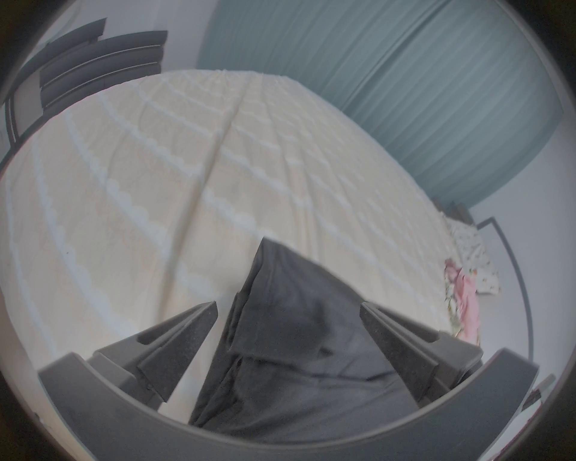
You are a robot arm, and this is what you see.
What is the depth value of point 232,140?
21.4 centimetres
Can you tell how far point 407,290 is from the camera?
24.4 centimetres
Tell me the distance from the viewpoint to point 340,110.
106.7 centimetres
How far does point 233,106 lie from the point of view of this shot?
26.4 centimetres
